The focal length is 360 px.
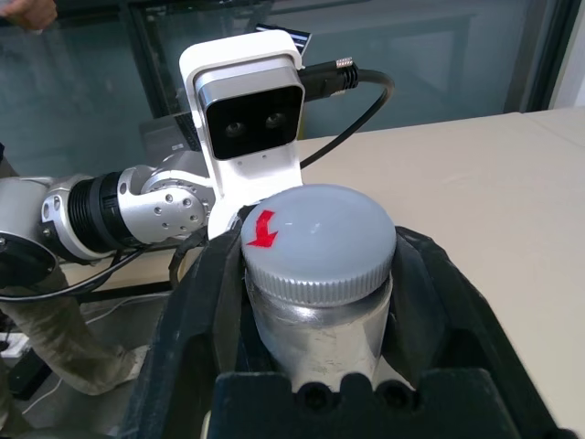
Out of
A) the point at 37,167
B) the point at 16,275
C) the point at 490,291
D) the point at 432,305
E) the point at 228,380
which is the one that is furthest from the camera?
the point at 37,167

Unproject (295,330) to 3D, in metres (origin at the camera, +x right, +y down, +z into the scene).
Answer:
(0.003, 0.036, 0.115)

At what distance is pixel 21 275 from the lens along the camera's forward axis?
0.851 ft

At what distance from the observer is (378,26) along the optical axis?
899mm

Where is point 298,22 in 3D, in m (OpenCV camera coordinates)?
(0.033, -0.485, 0.878)

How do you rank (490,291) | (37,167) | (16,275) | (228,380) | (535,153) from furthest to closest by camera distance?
(37,167) → (535,153) → (490,291) → (16,275) → (228,380)

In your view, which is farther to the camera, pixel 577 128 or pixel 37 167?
pixel 37 167

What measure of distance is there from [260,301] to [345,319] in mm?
27

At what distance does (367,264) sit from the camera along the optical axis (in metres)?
0.104

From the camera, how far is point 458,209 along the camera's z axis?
1.558ft

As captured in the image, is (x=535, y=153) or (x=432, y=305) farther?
(x=535, y=153)

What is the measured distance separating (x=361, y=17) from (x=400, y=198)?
598 millimetres

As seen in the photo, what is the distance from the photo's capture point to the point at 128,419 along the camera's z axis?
61 mm

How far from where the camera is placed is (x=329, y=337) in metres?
0.114

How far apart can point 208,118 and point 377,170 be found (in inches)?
18.43

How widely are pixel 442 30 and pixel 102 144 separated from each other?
38.26 inches

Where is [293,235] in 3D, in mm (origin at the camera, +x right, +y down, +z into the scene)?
(3, 5, 115)

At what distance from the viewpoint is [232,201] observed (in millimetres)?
211

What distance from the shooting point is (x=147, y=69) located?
85.8 cm

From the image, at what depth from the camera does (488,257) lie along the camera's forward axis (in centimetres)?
39.3

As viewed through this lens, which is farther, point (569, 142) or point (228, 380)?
point (569, 142)

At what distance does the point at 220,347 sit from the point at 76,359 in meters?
0.938

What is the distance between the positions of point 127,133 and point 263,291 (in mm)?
1020
